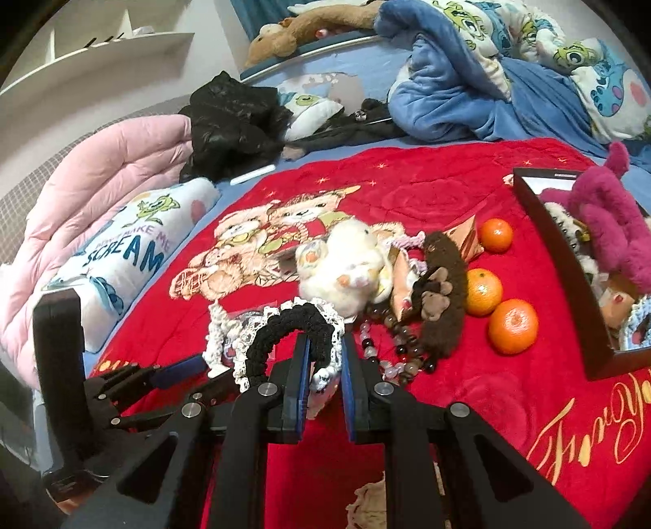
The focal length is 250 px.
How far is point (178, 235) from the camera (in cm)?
52.0
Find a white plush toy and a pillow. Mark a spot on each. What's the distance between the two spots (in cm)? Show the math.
White plush toy: pixel (340, 270), depth: about 17.7 cm
Pillow: pixel (109, 270), depth: about 33.6 cm
Gap across the image: about 40.6 cm
Depth gap = 33.6 - 17.7 = 15.9 cm
Straight-line distance = sqrt(gap across the image^2 + depth gap^2) = sqrt(40.6^2 + 15.9^2) = 43.6 cm
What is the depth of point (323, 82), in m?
0.969
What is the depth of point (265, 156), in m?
0.818
